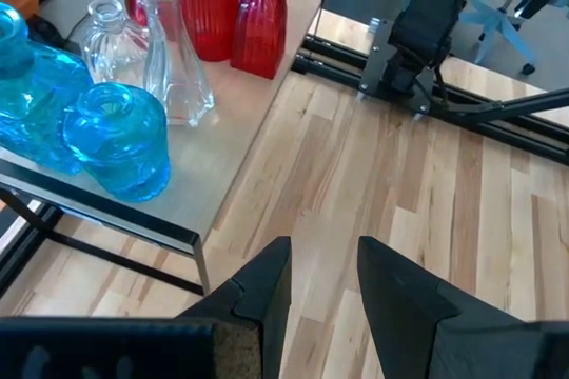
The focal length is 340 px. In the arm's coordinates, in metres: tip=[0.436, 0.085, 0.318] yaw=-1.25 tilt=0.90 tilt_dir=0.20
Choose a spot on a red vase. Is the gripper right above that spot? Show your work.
Red vase: at (261, 17)
Where the gripper would land: (267, 356)
Error right in the picture ≈ -0.032 m
Error up in the picture ≈ 0.279 m
Picture right, in the arm's axes = (cos(yaw), sin(yaw)) = (cos(-1.25), sin(-1.25)) = (0.315, -0.949)
Picture up, in the arm's axes = (-sin(yaw), cos(yaw)) = (0.949, 0.315)
Move = error right × picture right + error up × picture up = -0.032 × (0.315, -0.949) + 0.279 × (0.949, 0.315) = (0.255, 0.118) m
Target = tip + move = (0.436, 0.085) + (0.255, 0.118) = (0.691, 0.203) m
Distance to move = √(0.255² + 0.118²) = 0.281 m
Lined up (within 0.02 m)? 0.281 ≥ 0.02, so no
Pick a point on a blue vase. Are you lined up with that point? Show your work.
Blue vase: at (114, 127)
Where the gripper would land: (267, 356)
Error right in the picture ≈ -0.123 m
Error up in the picture ≈ 0.116 m
Picture right, in the arm's axes = (cos(yaw), sin(yaw)) = (cos(-1.25), sin(-1.25)) = (0.315, -0.949)
Picture up, in the arm's axes = (-sin(yaw), cos(yaw)) = (0.949, 0.315)
Move = error right × picture right + error up × picture up = -0.123 × (0.315, -0.949) + 0.116 × (0.949, 0.315) = (0.071, 0.153) m
Target = tip + move = (0.436, 0.085) + (0.071, 0.153) = (0.507, 0.238) m
Distance to move = √(0.071² + 0.153²) = 0.169 m
Lined up (within 0.02 m)? 0.169 ≥ 0.02, so no
